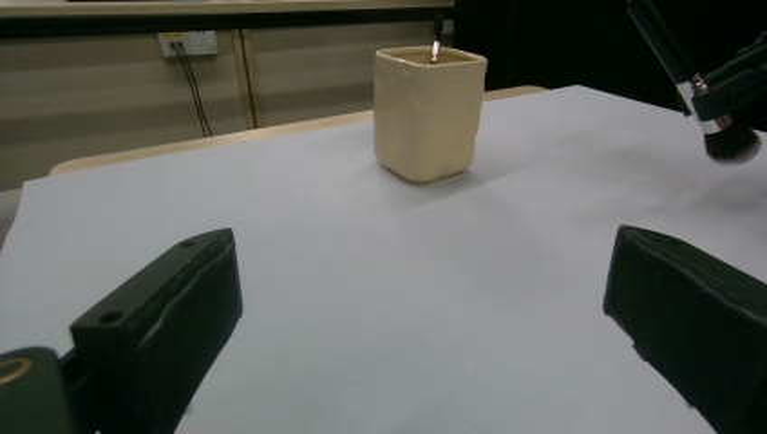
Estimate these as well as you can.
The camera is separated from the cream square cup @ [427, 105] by 13 in.
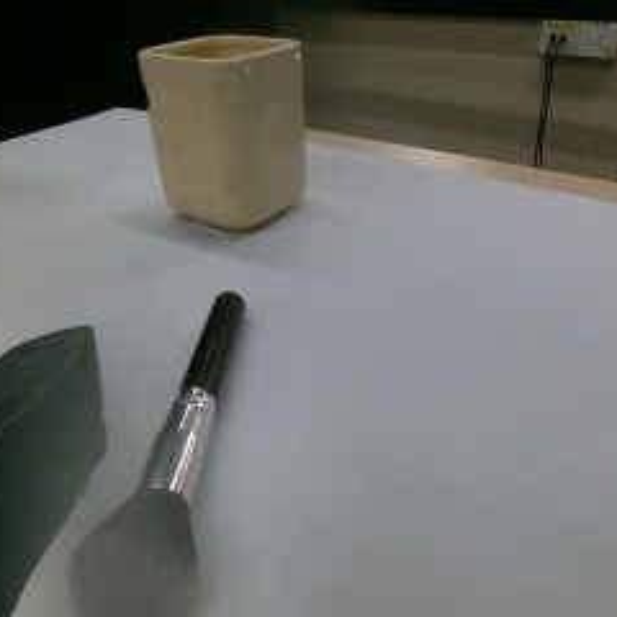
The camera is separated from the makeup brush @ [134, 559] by 6 in.
